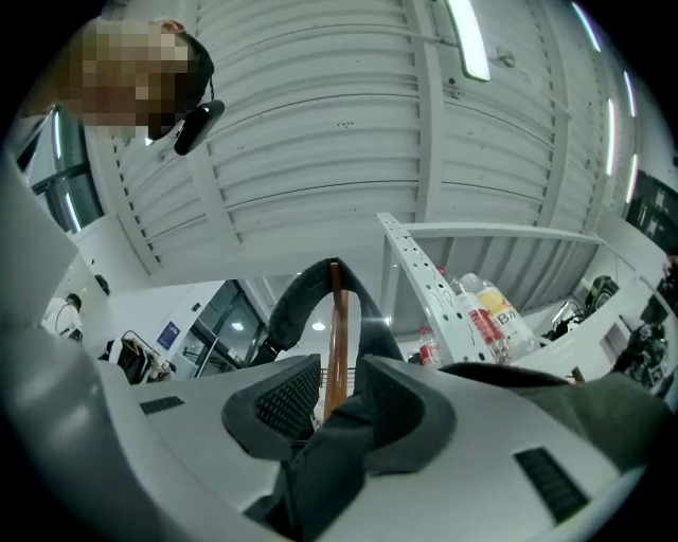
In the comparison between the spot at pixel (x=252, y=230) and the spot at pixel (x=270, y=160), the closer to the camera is the spot at pixel (x=270, y=160).
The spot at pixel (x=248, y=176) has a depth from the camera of 113.5 cm.
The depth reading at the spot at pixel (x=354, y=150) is 104.9 cm.
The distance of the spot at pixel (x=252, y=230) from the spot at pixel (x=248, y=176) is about 51.3 cm.
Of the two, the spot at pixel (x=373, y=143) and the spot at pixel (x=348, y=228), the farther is the spot at pixel (x=348, y=228).
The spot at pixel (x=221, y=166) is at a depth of 105.7 cm.
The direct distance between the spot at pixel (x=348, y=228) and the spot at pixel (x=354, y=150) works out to 65.1 cm.
